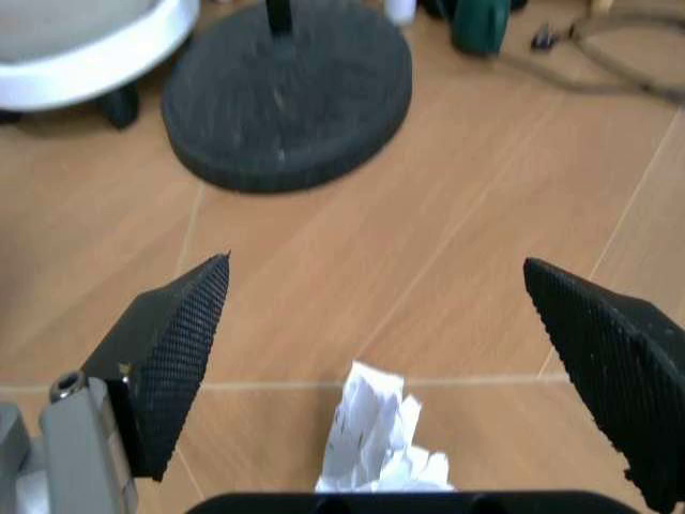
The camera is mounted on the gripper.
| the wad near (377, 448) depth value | 25 cm |
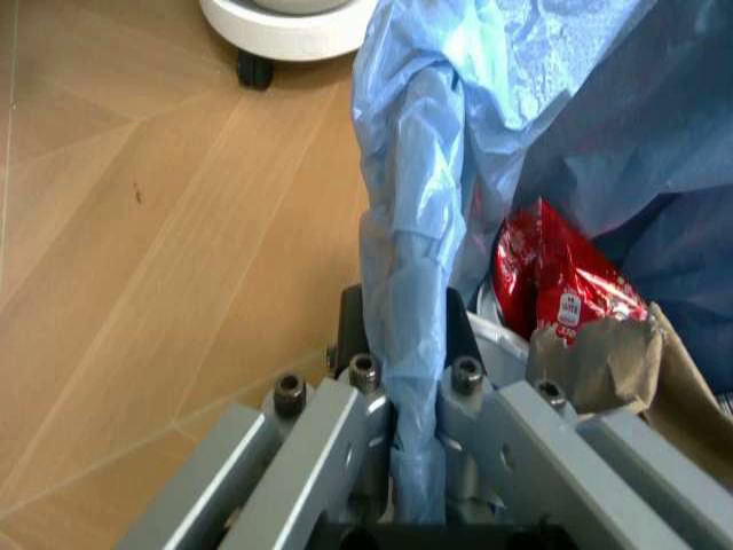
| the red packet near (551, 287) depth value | 21 cm |
